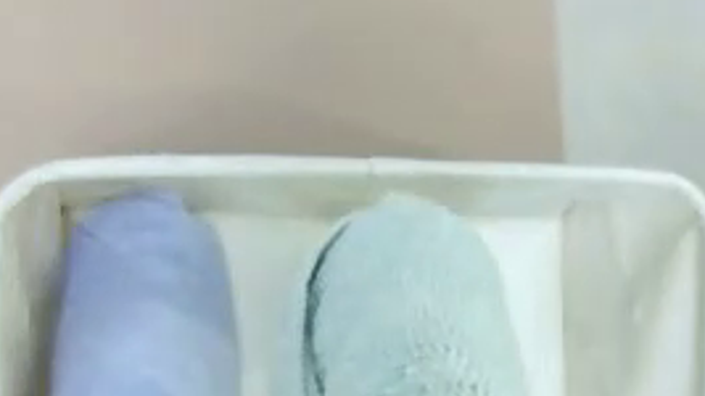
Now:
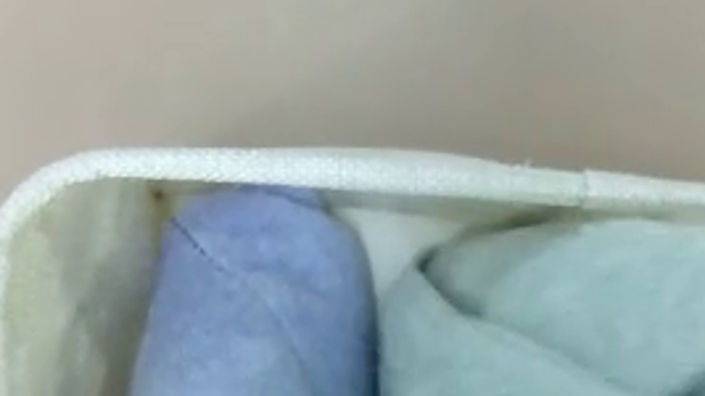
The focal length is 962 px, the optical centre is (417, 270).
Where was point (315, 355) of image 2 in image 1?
[193, 313]
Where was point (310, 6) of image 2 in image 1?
[166, 67]
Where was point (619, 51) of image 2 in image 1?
[395, 87]
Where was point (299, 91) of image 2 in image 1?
[162, 130]
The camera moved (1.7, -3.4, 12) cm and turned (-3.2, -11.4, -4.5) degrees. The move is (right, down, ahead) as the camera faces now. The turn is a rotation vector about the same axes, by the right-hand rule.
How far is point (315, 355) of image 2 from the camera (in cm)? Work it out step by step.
In image 1: (193, 313)
Lens distortion: small
Corrected for the turn = (193, 313) rotated by (3.2, 11.4, 4.5) degrees = (388, 249)
Parallax in y = 249 - 355 = -106 px
Pixels from centre = 249 - 270 = -21 px
Depth = (focal length × move down - pixels from centre × move ahead) / parallax = (962 × (-3.4) - (-21) × 12) / (-106) = (-3270.8 - (-252)) / (-106) = -3018.8 / (-106) = 28.5 cm
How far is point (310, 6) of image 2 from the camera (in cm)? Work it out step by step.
In image 1: (166, 67)
Lens distortion: too large to triangulate
Depth by eye ≈ 34.1 cm
